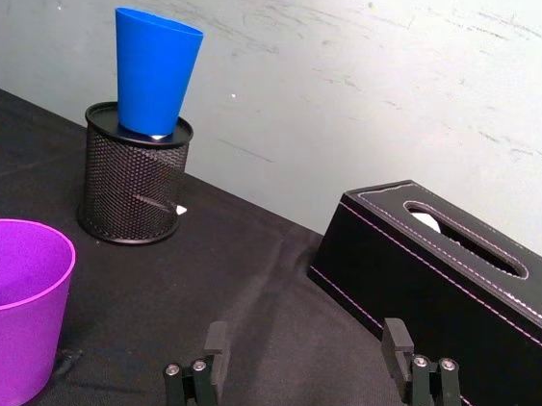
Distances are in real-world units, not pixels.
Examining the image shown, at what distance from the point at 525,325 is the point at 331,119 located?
1.569 ft

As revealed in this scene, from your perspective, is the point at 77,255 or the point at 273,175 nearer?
the point at 77,255

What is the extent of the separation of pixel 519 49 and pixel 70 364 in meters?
0.63

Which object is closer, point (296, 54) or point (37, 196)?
point (37, 196)

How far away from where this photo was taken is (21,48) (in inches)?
33.38

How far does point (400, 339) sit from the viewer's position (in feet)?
0.48

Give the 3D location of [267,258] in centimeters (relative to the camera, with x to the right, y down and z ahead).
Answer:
(-0.4, 5.4, 37.1)

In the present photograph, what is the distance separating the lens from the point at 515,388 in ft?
0.80

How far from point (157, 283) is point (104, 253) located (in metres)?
0.05

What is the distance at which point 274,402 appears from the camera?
237 mm

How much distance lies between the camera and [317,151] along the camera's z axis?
2.246 ft

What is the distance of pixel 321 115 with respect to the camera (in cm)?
65.8

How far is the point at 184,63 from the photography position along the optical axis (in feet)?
0.91

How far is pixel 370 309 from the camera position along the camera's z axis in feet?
1.04

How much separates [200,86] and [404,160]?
398 mm

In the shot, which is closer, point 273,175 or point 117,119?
point 117,119

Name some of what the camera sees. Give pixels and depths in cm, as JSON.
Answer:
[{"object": "purple cup", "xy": [15, 311], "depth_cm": 14.7}]

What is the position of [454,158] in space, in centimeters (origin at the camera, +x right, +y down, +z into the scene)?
(29.6, -7.2, 60.3)
